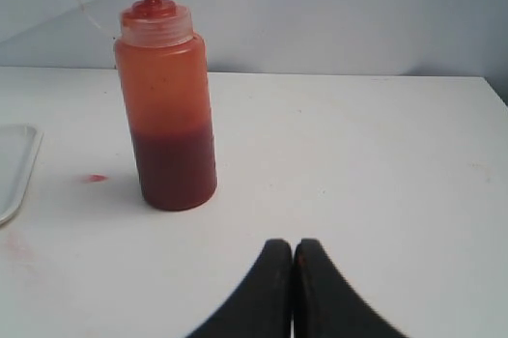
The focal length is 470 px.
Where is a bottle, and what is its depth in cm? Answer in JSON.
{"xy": [166, 98], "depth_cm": 38.4}
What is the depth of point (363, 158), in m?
0.524
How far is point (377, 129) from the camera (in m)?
0.584
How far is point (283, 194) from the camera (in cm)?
46.6
